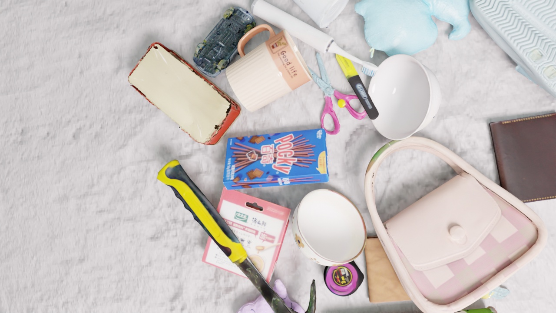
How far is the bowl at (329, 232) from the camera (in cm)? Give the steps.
Endpoints: (328, 189), (328, 266)
True size ~ 11.4 cm
Size in the image = 266 - 189 = 77 px
Focal length ~ 400 px
Depth = focal length * true size / size in the image = 400 * 11.4 / 77 = 59.2 cm
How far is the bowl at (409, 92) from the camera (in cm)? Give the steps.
Endpoints: (402, 54), (402, 139)
True size ~ 12.2 cm
Size in the image = 139 - 54 = 85 px
Depth = focal length * true size / size in the image = 400 * 12.2 / 85 = 57.4 cm
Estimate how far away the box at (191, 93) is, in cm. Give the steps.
Endpoints: (140, 59), (227, 130)
True size ~ 17.6 cm
Size in the image = sqrt((227 - 140)**2 + (130 - 59)**2) = 112 px
Depth = focal length * true size / size in the image = 400 * 17.6 / 112 = 62.9 cm
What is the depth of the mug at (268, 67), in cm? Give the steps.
Endpoints: (229, 84), (296, 46)
True size ~ 11.6 cm
Size in the image = sqrt((296 - 229)**2 + (84 - 46)**2) = 77 px
Depth = focal length * true size / size in the image = 400 * 11.6 / 77 = 60.3 cm
